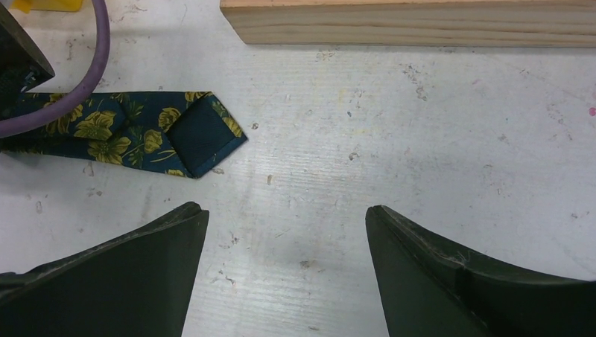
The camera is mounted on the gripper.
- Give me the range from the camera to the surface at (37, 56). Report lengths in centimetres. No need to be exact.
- about 16 centimeters
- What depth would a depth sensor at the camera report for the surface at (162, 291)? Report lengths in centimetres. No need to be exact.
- about 10 centimeters
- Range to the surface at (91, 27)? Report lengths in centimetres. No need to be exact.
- about 30 centimeters
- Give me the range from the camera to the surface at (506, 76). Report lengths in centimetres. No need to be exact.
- about 22 centimeters
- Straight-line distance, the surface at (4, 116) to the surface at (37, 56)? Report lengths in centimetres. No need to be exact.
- about 4 centimeters
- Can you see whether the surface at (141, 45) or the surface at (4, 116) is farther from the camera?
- the surface at (141, 45)
